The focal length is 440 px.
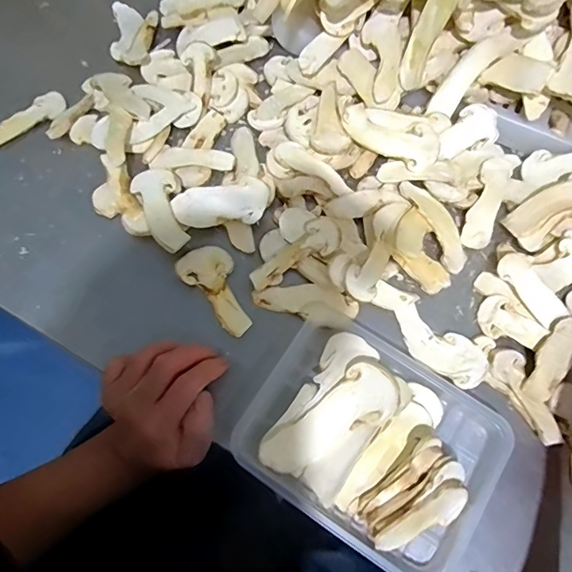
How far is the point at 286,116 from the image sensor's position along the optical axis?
16.89 inches

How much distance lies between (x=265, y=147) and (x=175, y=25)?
0.570 feet

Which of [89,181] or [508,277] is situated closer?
[508,277]

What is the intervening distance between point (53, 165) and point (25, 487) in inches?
10.93

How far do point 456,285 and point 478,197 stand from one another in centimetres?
8.6

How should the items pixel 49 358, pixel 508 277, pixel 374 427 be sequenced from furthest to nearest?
pixel 49 358 > pixel 508 277 > pixel 374 427

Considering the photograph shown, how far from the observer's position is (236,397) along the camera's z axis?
14.08 inches

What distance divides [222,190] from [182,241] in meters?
0.059

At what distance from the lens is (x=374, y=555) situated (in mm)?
317

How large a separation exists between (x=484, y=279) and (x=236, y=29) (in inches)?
13.69

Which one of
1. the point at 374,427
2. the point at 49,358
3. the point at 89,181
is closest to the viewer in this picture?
the point at 374,427

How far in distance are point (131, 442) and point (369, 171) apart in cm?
30.7

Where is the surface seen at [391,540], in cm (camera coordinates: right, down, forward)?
(7.3, 17.6, 31.0)

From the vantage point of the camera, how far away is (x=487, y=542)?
13.00 inches

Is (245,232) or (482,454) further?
(245,232)

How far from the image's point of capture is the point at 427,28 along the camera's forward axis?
14.82 inches

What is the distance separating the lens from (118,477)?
36.1 cm

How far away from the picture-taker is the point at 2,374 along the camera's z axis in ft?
3.861

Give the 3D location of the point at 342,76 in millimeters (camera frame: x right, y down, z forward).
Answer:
(56, -206, 429)

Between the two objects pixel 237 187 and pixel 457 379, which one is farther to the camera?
pixel 237 187

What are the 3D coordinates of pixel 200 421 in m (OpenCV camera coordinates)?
(-0.065, 0.104, 0.345)

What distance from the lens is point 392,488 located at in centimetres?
31.7

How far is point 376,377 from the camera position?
333 millimetres
